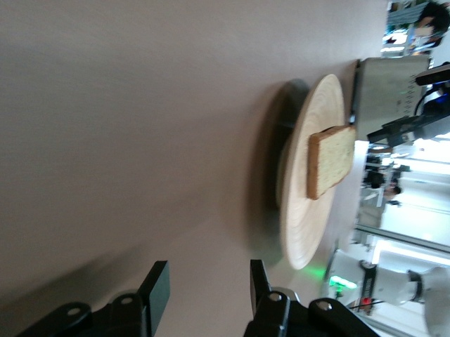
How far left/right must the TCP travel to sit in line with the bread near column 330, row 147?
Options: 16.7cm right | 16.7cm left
16.7cm right

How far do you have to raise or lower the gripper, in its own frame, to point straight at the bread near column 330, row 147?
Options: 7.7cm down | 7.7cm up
7.7cm up

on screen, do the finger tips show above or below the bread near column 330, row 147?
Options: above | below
below

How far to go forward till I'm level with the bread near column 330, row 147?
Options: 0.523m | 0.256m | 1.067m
0.256m

